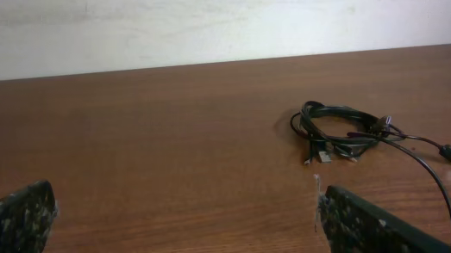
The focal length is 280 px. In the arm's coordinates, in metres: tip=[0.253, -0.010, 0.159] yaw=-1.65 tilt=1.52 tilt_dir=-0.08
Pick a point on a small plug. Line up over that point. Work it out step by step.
Small plug: pixel (448, 152)
Going straight down, the gripper lands: below the picture
Error right in the picture ≈ 0.292 m
Error up in the picture ≈ 0.188 m
Picture right, in the arm's axes = (cos(yaw), sin(yaw)) = (cos(-1.65), sin(-1.65)) = (-0.079, -0.997)
Picture up, in the arm's axes = (-sin(yaw), cos(yaw)) = (0.997, -0.079)
Move = error right × picture right + error up × picture up = 0.292 × (-0.079, -0.997) + 0.188 × (0.997, -0.079) = (0.164, -0.306) m
New position = tip + move = (0.253, -0.010) + (0.164, -0.306) = (0.417, -0.316) m
Length of the move = √(0.164² + (-0.306)²) = 0.347 m
Lined up to begin with (within 0.02 m)? 0.347 ≥ 0.02, so no
